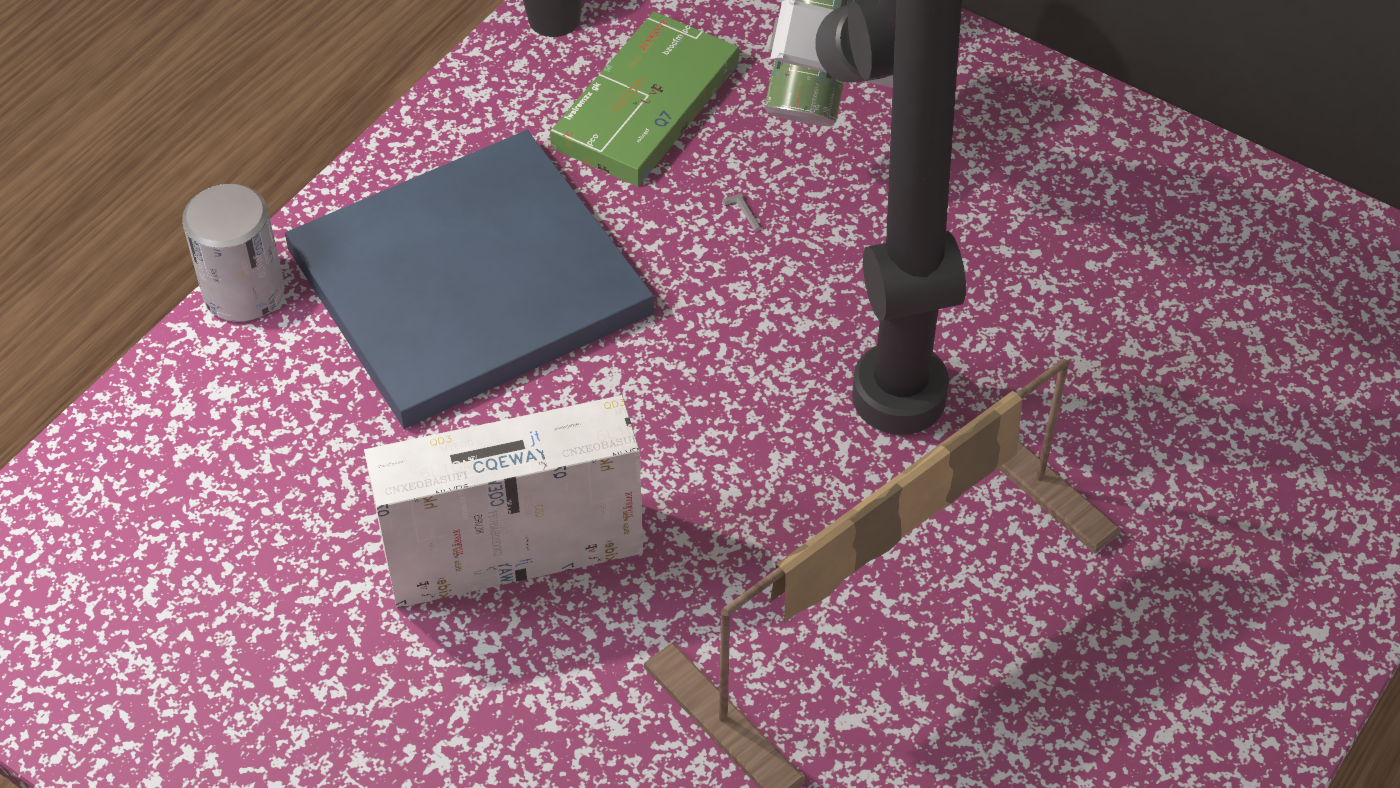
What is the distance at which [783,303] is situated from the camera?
6.725 ft

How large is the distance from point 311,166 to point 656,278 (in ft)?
4.221

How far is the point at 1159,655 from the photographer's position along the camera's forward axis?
183.0cm

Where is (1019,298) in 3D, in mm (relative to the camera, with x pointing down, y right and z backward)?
(-87, 290, -2054)

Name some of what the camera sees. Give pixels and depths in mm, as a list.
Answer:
- hex key [744, 208]: 2111 mm

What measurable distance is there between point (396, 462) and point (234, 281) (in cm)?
32.2

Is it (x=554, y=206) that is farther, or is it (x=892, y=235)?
(x=554, y=206)

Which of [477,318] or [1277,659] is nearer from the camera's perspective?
[1277,659]

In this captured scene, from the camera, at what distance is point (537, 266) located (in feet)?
6.694

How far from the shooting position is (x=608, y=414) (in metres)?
1.789

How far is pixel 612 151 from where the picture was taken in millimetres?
2128

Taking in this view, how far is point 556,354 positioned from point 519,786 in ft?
1.381

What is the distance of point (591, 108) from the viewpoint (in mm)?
2161

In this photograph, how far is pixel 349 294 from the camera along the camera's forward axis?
2.020 meters

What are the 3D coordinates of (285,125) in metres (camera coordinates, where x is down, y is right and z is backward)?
(-0.389, -0.600, -3.274)

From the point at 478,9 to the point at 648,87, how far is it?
1.306 metres

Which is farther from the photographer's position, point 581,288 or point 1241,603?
point 581,288

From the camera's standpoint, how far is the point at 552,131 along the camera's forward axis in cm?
214.3
